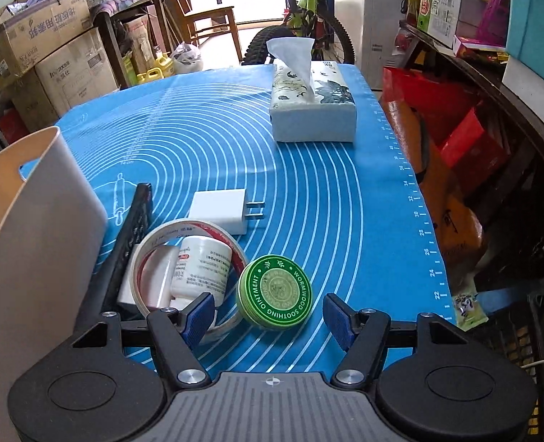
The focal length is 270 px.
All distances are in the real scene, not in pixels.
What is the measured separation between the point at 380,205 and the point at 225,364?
0.627 feet

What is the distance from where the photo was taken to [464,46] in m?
0.48

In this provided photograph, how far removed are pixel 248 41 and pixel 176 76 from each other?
2026mm

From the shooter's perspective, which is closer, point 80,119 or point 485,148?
point 80,119

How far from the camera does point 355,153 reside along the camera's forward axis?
0.29m

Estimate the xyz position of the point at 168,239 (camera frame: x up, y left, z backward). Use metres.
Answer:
(-0.013, 0.077, -0.188)

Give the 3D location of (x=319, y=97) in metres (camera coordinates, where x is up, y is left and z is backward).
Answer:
(0.132, -0.050, -0.262)

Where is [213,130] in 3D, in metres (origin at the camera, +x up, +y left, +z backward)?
(0.121, 0.077, -0.338)

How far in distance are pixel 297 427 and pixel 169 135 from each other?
0.38 m

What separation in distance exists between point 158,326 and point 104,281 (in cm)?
12.1

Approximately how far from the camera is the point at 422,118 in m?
0.54

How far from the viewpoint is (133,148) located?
0.34m

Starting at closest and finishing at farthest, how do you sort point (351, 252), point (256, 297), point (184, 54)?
1. point (256, 297)
2. point (351, 252)
3. point (184, 54)

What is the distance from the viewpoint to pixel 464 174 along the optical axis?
61.7 centimetres

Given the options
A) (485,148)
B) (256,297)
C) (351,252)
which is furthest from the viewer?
(485,148)

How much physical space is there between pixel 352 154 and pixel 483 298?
0.65 m

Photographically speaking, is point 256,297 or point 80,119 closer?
point 256,297

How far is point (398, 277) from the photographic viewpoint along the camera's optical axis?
19.4 centimetres

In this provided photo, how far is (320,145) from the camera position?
0.30m

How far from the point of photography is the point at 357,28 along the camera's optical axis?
111.1 cm

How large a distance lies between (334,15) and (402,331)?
2033 millimetres

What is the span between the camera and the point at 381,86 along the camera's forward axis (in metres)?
1.26

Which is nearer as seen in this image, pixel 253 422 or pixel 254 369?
pixel 253 422
